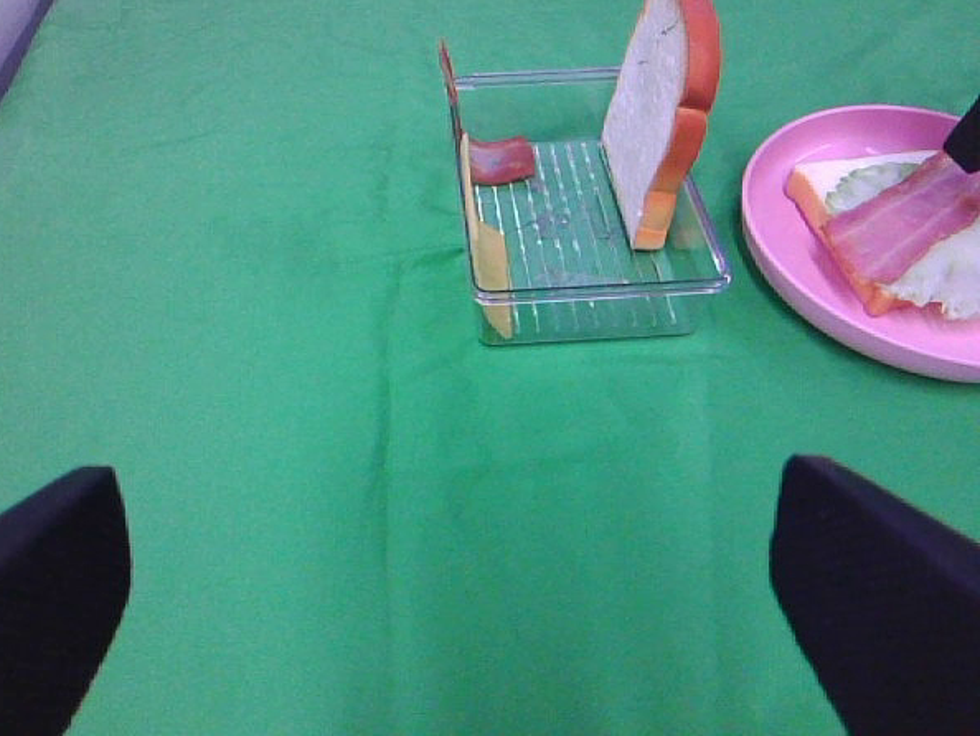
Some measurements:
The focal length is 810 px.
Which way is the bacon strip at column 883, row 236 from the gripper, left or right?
Right.
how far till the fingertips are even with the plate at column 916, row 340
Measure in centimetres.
Approx. 29.7 centimetres.
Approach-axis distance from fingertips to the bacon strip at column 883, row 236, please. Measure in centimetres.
Approx. 33.5 centimetres.
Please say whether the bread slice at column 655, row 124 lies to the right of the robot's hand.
Yes.
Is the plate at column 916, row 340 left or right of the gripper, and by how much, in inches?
Right: 10.0 inches.
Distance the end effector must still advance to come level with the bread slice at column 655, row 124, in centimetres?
Approx. 34.6 centimetres.
